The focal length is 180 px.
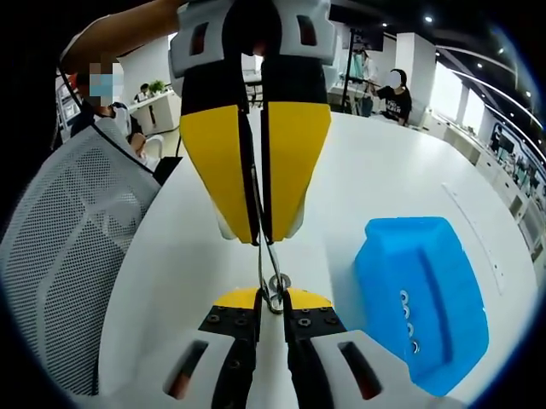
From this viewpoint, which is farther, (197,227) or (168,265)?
(197,227)

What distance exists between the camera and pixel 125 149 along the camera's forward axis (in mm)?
186

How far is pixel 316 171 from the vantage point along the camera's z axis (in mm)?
280

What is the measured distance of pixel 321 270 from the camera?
6.28 inches

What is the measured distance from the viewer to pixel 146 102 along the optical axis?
195.3 cm

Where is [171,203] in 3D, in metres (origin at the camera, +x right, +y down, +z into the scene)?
(-0.144, -0.008, 0.225)

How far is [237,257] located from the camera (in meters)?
0.17

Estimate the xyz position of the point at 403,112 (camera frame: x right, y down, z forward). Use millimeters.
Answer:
(1400, -1036, 1368)

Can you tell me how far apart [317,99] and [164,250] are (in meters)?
0.20

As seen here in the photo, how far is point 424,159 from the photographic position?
361mm

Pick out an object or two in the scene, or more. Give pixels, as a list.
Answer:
- washer [279,282]

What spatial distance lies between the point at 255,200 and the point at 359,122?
629mm

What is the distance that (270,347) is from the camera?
109 mm

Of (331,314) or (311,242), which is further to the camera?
(311,242)

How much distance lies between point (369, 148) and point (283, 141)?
1.308 feet

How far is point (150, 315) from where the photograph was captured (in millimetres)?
116

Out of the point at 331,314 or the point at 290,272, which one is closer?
the point at 331,314

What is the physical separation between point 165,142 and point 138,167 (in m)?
2.67
